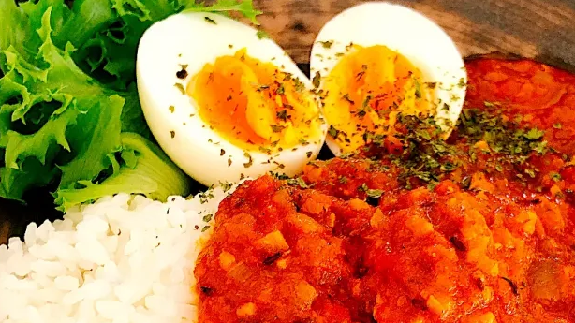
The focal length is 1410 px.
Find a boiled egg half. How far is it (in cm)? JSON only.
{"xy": [226, 99], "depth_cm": 38.4}
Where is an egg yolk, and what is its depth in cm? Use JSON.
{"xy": [254, 102], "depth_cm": 38.1}
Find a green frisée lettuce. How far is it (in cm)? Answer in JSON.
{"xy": [80, 80], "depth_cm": 38.1}
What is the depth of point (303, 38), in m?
0.41
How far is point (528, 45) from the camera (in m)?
0.41
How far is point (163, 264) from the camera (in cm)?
35.8
